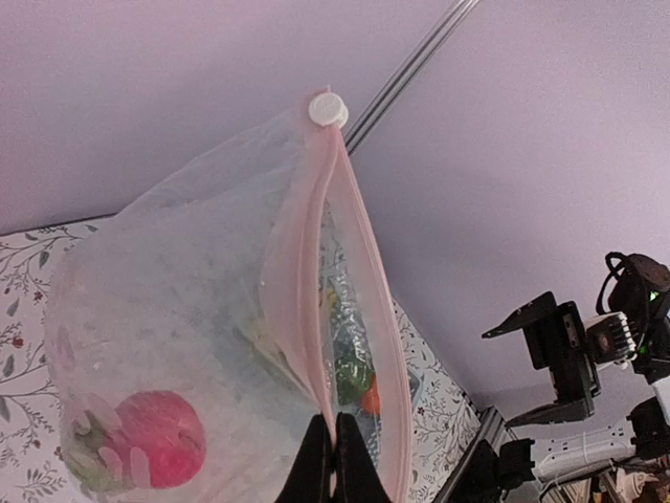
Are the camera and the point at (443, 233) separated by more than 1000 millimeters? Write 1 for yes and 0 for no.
0
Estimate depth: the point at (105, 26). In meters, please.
0.285 meters
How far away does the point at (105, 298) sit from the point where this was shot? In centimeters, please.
27.5 centimeters
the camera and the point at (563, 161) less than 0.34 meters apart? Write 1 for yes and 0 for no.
0
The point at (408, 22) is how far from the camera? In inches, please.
23.1 inches
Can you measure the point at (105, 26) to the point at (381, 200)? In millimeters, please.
687 millimeters
